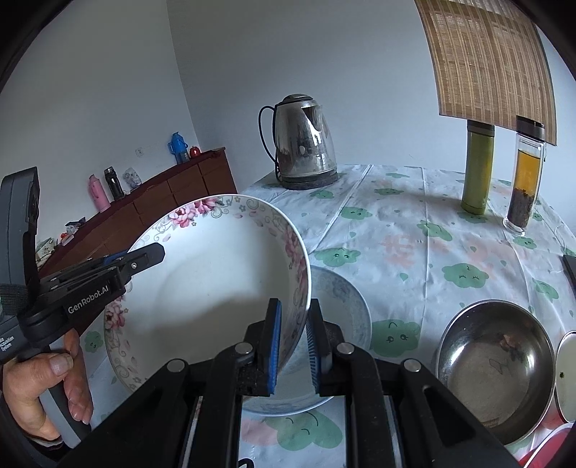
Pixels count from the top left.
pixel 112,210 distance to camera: 1.381 m
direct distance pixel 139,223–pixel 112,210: 0.282 m
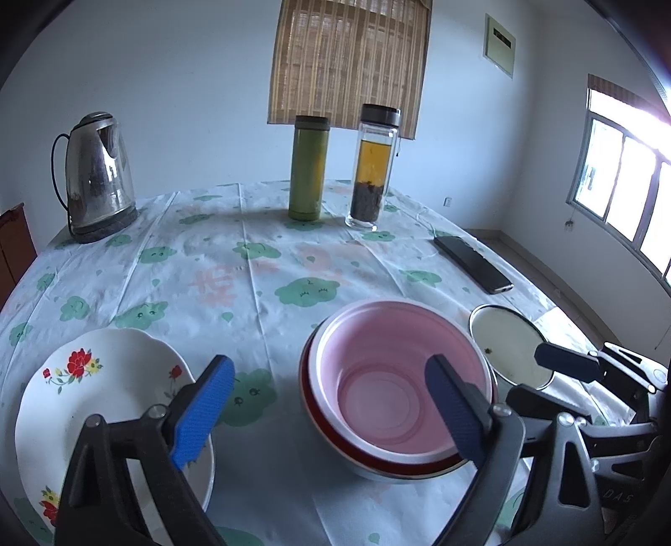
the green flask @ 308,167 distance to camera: 0.392 m
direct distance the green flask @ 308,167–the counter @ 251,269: 0.206 m
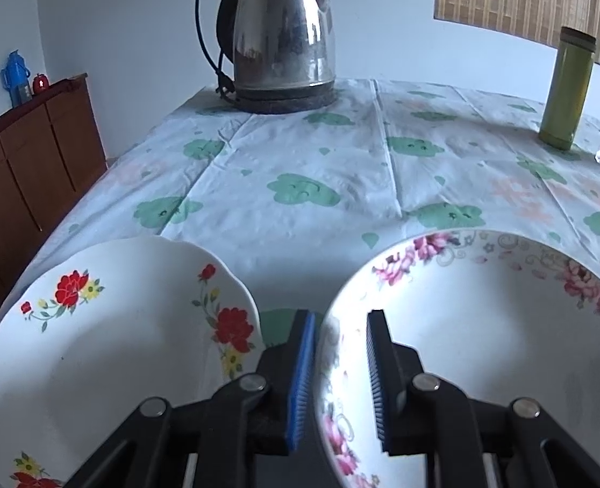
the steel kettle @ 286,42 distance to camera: 0.395 m
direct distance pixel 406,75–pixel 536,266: 1.666 m
